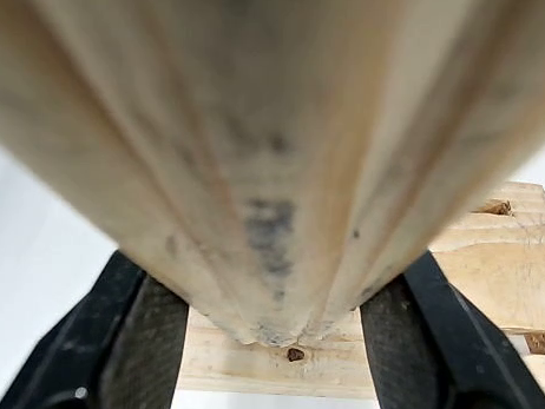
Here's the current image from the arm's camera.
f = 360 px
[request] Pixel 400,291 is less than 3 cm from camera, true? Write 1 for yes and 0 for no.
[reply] 0
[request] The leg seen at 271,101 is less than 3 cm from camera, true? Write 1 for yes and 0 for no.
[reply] 0
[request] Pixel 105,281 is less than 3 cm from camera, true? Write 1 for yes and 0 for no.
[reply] 0
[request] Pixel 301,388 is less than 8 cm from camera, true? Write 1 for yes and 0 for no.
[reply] 0
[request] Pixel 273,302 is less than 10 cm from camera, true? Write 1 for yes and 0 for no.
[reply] 1
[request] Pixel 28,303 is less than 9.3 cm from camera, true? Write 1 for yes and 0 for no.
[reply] 0
